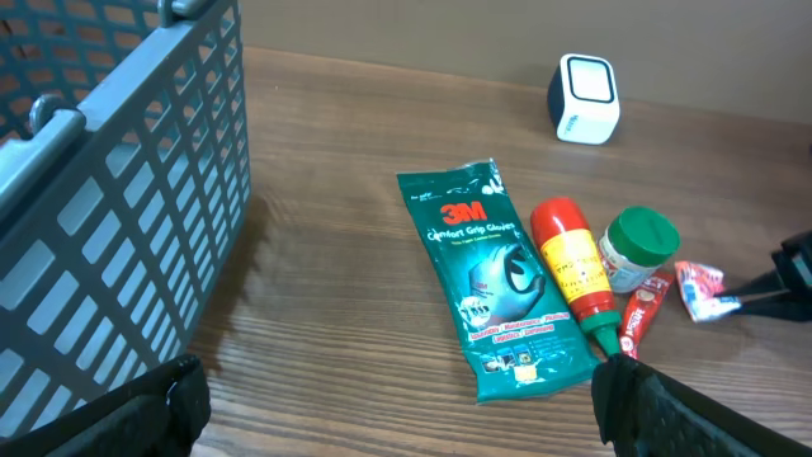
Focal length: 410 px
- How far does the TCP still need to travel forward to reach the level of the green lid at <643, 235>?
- 0.310 m
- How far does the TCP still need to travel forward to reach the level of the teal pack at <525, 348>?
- 0.233 m
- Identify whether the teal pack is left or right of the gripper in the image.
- right
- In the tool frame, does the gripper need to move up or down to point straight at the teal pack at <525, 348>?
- down
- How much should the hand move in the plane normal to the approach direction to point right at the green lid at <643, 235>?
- 0.245 m right / 0.121 m down
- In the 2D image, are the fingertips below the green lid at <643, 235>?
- yes
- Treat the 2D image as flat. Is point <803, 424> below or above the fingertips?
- below
